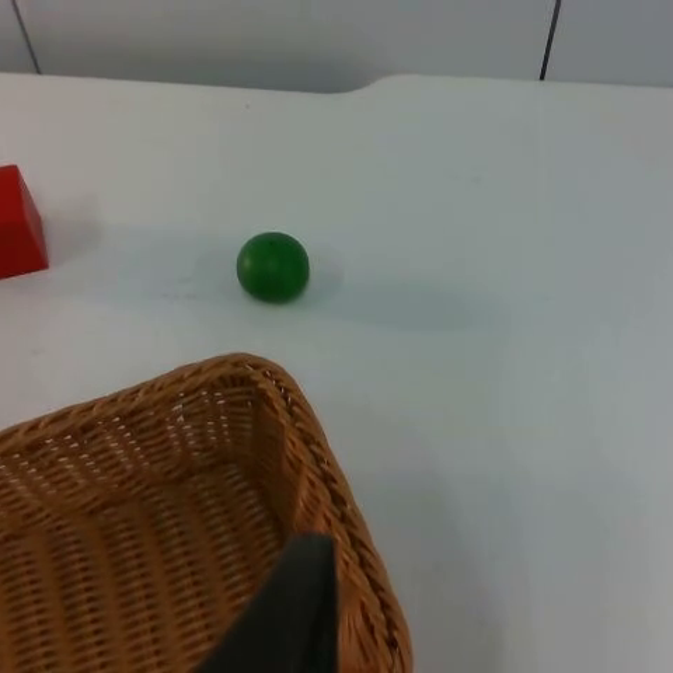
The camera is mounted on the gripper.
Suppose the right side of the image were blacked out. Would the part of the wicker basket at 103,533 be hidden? no
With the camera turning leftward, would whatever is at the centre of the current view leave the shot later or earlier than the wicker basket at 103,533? earlier
